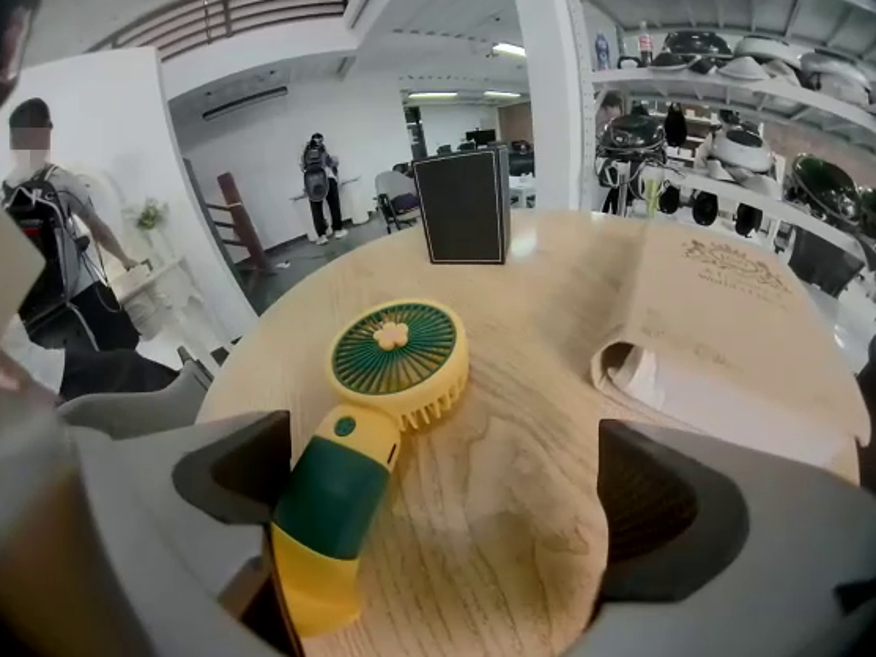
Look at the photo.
Measure the width of the black open box from the image. (in centimetres)
9.0 cm
What distance is the black open box from the camera at, in centimetres?
22.9 cm
